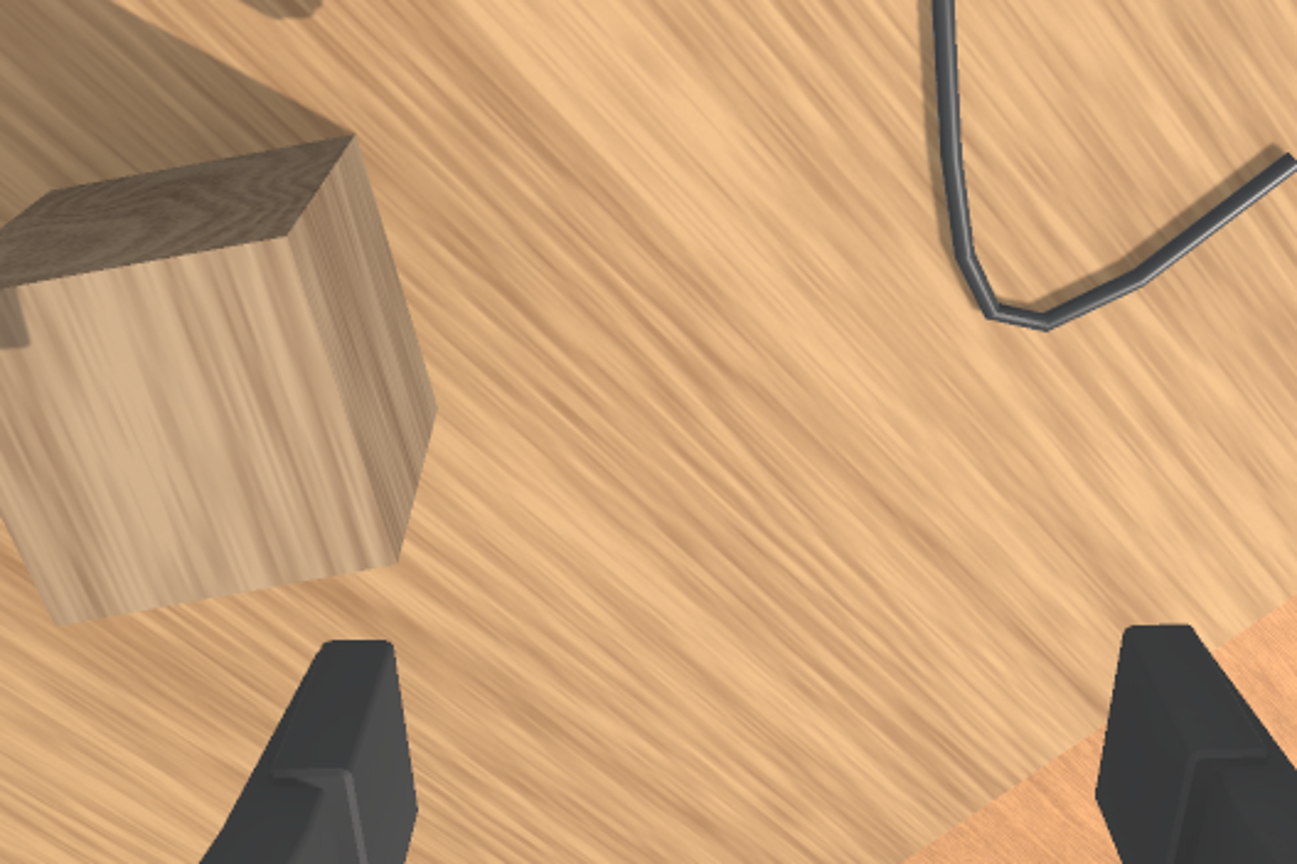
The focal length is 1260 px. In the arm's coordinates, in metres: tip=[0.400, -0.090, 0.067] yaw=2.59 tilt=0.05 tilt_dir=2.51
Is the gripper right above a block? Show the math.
Block: at (188, 380)
Spot straight below the gripper: (693, 319)
Error right in the picture ~ -0.070 m
Error up in the picture ~ 0.016 m (measured in the arm's xy plane; from this camera angle, the point appears below the landing spot)
Picture right, in the arm's axes = (cos(yaw), sin(yaw)) = (cos(2.59), sin(2.59)) = (-0.852, 0.524)
Picture up, in the arm's axes = (-sin(yaw), cos(yaw)) = (-0.524, -0.852)
Move = error right * picture right + error up * picture up = -0.070 * (-0.852, 0.524) + 0.016 * (-0.524, -0.852) = (0.051, -0.050) m
Goal = tip + move = (0.400, -0.090) + (0.051, -0.050) = (0.451, -0.140) m
Length of the move = sqrt(0.051**2 + (-0.050)**2) = 0.071 m
Lined up (within 0.02 m)? 0.071 >= 0.02, so no
